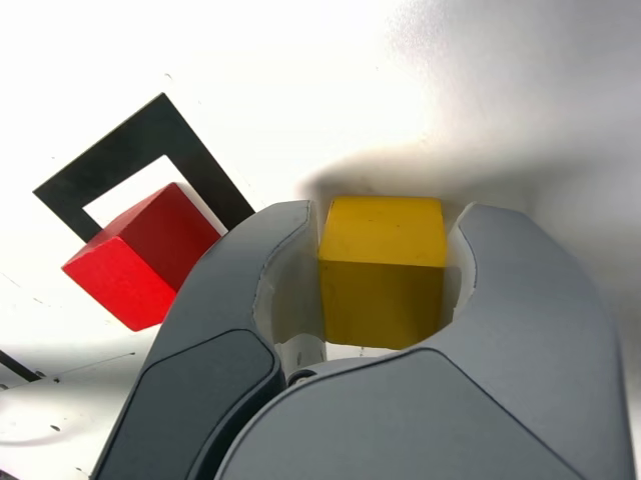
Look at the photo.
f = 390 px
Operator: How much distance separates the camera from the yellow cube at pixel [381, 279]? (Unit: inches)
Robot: ~4.7 inches.
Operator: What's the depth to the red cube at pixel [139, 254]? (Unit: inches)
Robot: ~5.4 inches.
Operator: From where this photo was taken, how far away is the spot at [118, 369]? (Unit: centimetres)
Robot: ~27.3 centimetres.
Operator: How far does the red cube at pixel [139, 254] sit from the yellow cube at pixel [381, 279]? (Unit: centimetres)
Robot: ~8.5 centimetres.
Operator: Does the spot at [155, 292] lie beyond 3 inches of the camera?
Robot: Yep.
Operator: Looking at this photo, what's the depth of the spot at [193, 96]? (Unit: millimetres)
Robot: ~139 millimetres.
